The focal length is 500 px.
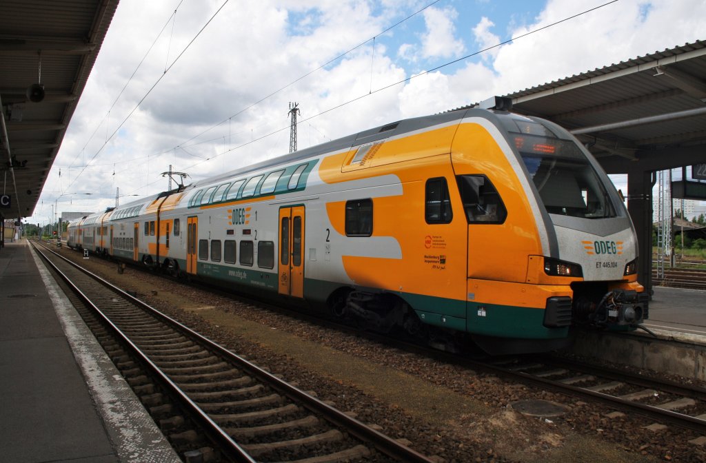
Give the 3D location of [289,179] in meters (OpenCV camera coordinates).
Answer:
(-1.34, -1.10, 10.62)

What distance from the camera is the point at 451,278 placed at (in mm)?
6449

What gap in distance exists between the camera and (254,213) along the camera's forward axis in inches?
464

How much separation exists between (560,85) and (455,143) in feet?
15.3

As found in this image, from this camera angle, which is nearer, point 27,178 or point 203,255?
point 203,255

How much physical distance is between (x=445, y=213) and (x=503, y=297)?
1.34m

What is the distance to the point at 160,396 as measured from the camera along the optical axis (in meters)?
5.54

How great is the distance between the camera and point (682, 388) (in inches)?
221

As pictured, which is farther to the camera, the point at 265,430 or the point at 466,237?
the point at 466,237

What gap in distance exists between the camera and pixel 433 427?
4.77 m

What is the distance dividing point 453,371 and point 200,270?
34.2 feet

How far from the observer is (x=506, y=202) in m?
5.96

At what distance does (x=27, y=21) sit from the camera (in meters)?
10.3

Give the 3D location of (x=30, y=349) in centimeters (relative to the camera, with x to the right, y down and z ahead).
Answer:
(-459, 168, 712)

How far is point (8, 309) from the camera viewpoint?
10836mm

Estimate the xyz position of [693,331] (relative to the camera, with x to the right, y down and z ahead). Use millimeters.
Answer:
(6188, 1812, 9102)

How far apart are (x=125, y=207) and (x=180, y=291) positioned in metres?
14.5

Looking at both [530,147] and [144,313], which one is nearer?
[530,147]

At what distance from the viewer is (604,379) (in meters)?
6.32

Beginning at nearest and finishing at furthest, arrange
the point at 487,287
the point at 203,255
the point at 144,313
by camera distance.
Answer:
the point at 487,287 → the point at 144,313 → the point at 203,255

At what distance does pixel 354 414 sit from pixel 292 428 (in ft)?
2.11

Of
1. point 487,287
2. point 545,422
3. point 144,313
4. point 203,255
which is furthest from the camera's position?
point 203,255

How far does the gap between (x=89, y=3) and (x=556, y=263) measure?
9778 millimetres
